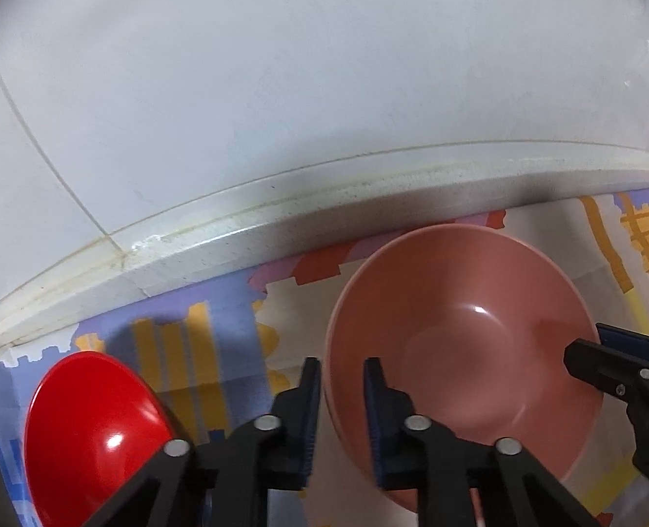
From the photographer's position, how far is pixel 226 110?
0.363ft

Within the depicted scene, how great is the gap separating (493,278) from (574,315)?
1.91 inches

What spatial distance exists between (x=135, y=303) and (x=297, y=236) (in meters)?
0.114

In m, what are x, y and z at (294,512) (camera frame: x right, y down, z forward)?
(-0.017, 0.120, 0.108)

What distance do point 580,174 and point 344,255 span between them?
21.3cm

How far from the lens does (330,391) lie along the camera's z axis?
3.69 inches

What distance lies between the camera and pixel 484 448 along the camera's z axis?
6.0 cm

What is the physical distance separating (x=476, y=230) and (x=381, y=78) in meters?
0.083

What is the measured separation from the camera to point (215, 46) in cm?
8.6

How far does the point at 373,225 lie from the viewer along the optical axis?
0.174 metres

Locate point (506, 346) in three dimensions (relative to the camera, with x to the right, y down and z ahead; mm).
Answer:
(98, 43, 135)

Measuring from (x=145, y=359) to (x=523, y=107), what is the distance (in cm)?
27.6

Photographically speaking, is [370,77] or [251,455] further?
[370,77]

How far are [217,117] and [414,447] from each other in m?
0.138

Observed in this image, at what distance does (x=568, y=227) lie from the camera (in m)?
0.177

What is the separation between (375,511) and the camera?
106 millimetres

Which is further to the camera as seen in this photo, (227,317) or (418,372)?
(227,317)

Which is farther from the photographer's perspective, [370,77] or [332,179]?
[332,179]

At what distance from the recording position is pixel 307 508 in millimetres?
109

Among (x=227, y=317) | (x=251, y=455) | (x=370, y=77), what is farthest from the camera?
(x=227, y=317)

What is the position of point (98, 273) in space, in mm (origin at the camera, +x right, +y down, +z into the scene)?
(-140, 3, 148)

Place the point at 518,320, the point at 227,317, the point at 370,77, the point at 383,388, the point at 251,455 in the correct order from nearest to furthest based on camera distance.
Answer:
the point at 251,455 < the point at 383,388 < the point at 370,77 < the point at 518,320 < the point at 227,317

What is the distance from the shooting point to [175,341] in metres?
0.157
